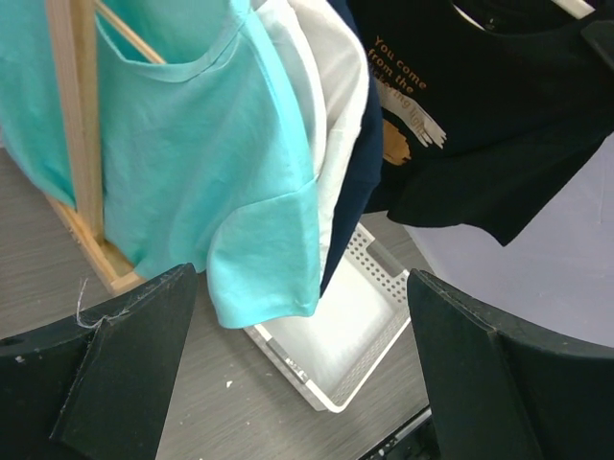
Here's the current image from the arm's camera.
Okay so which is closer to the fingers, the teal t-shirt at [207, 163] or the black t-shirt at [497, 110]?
teal t-shirt
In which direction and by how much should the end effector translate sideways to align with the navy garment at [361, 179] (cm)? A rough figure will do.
5 right
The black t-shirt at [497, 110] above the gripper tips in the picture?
yes
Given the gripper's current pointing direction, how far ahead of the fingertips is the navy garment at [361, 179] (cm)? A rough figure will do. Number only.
19
